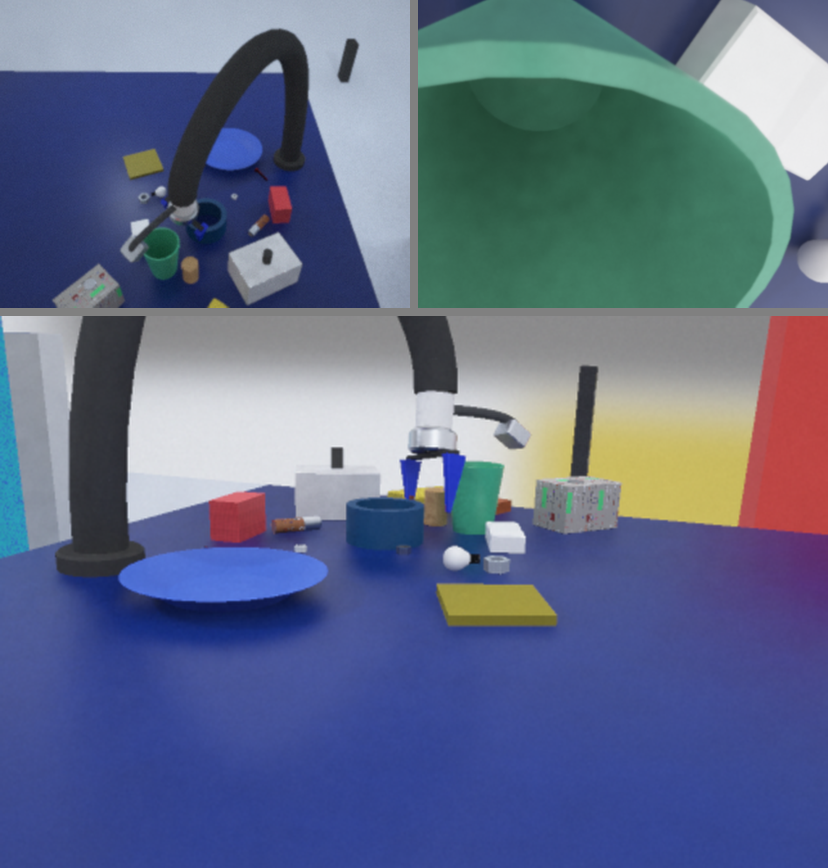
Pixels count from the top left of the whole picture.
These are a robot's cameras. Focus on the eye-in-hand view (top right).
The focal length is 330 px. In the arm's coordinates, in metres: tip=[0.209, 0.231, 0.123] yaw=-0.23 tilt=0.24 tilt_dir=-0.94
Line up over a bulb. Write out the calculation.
Bulb: pixel (826, 255)
Going straight down, the gripper lands at: (606, 223)
Error right in the image ≈ 0.136 m
Error up in the image ≈ -0.043 m
Image right, in the arm's axes = (cos(yaw), sin(yaw)) = (cos(-0.23), sin(-0.23)) = (0.974, -0.228)
Image up, in the arm's axes = (-sin(yaw), cos(yaw)) = (0.228, 0.974)
Move = error right × image right + error up × image up = 0.136 × (0.974, -0.228) + (-0.043) × (0.228, 0.974) = (0.123, -0.073) m
Goal = tip + move = (0.209, 0.231) + (0.123, -0.073) = (0.332, 0.158) m
Distance to move = √(0.123² + (-0.073)²) = 0.143 m
Already lined up (within 0.02 m)? 0.143 ≥ 0.02, so no
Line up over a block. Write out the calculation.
Block: pixel (777, 85)
Going straight down, the gripper lands at: (606, 223)
Error right in the image ≈ 0.062 m
Error up in the image ≈ 0.084 m
Image right, in the arm's axes = (cos(yaw), sin(yaw)) = (cos(-0.23), sin(-0.23)) = (0.974, -0.228)
Image up, in the arm's axes = (-sin(yaw), cos(yaw)) = (0.228, 0.974)
Move = error right × image right + error up × image up = 0.062 × (0.974, -0.228) + 0.084 × (0.228, 0.974) = (0.080, 0.068) m
Goal = tip + move = (0.209, 0.231) + (0.080, 0.068) = (0.289, 0.299) m
Distance to move = √(0.080² + 0.068²) = 0.105 m
Already lined up (within 0.02 m)? 0.105 ≥ 0.02, so no
